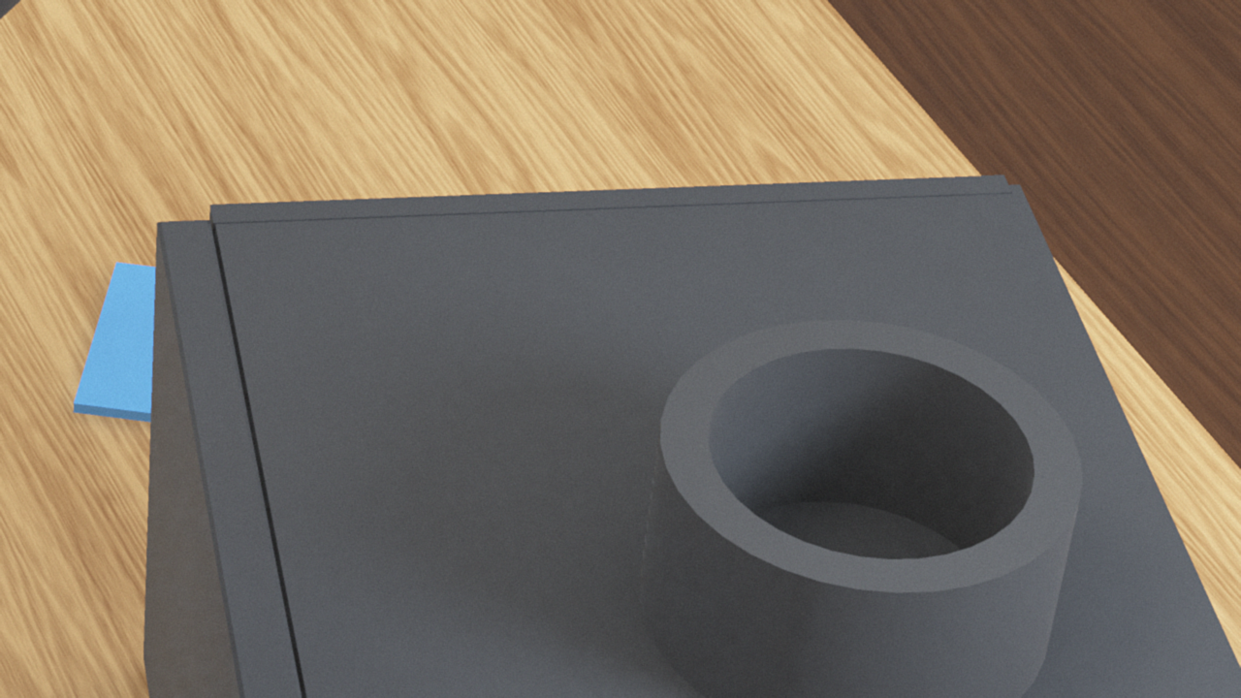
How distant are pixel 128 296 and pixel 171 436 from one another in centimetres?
24.3

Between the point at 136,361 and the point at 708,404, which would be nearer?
the point at 708,404

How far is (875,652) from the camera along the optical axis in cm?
89.3

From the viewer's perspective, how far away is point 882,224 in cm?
107.3

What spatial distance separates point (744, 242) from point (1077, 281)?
169.6 centimetres

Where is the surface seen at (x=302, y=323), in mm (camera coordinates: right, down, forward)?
(-81, -7, 1015)

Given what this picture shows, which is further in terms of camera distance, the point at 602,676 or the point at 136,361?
the point at 136,361

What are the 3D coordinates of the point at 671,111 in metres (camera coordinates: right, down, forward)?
(0.018, -0.083, 1.386)

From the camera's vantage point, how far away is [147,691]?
1.132m

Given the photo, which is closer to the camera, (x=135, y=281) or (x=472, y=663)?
(x=472, y=663)

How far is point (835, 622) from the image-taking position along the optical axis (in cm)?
88.8

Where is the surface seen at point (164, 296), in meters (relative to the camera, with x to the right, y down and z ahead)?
(-0.118, -0.014, 1.033)

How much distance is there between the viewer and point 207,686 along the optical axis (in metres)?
0.972

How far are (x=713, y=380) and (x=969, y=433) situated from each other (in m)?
0.065

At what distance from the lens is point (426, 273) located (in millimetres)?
1036

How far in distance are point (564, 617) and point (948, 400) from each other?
10.6 centimetres

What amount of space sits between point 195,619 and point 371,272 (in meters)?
0.105

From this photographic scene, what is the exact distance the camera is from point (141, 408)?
1225mm

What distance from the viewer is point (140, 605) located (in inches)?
45.69

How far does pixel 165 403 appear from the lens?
104.4 cm

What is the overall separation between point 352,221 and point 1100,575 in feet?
0.733
